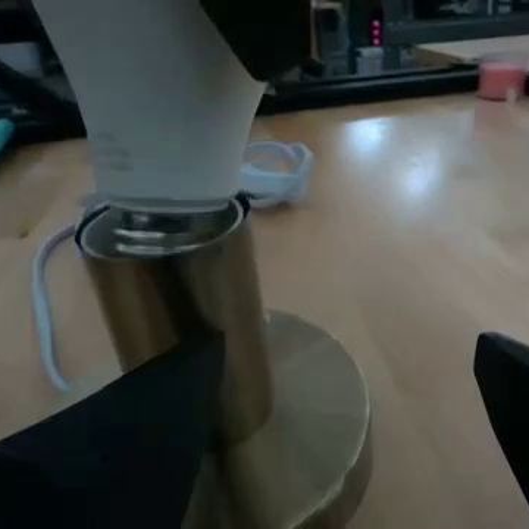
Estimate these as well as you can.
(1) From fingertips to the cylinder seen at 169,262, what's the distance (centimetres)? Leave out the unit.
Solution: 4.4
